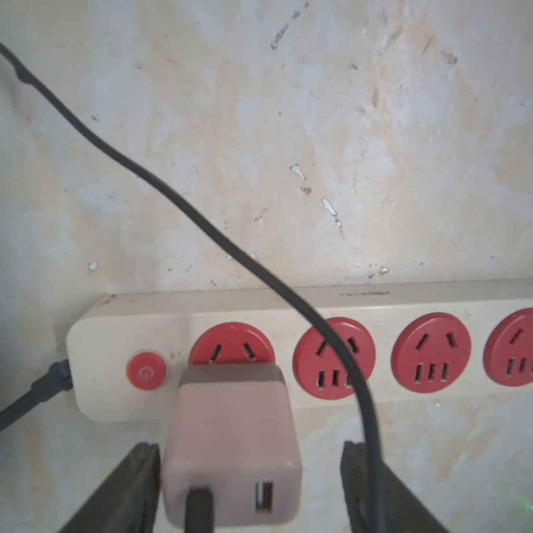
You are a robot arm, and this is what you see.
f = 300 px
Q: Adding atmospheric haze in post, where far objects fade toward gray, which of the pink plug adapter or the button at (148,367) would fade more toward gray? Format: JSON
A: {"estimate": "the button"}
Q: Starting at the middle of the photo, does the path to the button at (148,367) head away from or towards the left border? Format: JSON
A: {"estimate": "towards"}
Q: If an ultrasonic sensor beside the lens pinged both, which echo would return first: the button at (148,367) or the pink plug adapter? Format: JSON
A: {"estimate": "the pink plug adapter"}
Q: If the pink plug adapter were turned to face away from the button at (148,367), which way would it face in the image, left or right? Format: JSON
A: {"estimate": "right"}
